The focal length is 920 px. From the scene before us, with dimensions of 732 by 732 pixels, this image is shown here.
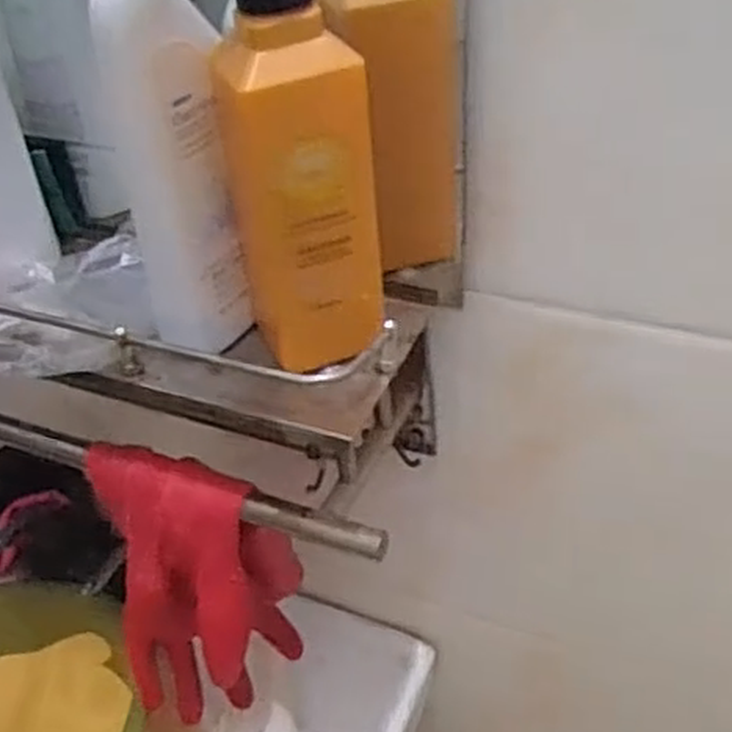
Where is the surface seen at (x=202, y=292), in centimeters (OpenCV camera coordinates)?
(-8.8, -4.0, 48.9)

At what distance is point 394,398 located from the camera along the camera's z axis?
1.934ft

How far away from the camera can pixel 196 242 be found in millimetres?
473

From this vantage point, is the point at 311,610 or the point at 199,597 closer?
the point at 199,597

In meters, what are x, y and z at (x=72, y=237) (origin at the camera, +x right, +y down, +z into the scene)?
(-0.204, -0.090, 0.631)

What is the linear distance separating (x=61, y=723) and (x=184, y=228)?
0.58 m

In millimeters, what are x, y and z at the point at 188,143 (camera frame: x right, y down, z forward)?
(-87, -109, 448)

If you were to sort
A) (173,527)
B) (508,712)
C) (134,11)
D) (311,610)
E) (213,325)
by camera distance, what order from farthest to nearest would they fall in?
(508,712) → (311,610) → (173,527) → (213,325) → (134,11)

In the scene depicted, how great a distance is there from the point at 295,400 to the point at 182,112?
16.8 centimetres

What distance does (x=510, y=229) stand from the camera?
1.673 feet

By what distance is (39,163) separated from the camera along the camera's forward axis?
586 mm

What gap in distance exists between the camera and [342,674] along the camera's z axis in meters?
0.75

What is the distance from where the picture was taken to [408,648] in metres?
0.78

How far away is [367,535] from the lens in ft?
1.68

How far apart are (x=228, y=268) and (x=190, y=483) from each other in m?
0.15

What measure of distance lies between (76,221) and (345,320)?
250 millimetres

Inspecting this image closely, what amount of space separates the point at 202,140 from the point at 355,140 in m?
0.08

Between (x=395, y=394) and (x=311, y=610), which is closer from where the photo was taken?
(x=395, y=394)

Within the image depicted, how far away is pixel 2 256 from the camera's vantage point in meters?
0.57

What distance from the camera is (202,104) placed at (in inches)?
17.52

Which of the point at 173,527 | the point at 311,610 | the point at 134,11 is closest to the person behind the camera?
the point at 134,11

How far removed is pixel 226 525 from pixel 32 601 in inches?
15.71

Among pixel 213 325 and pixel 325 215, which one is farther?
pixel 213 325
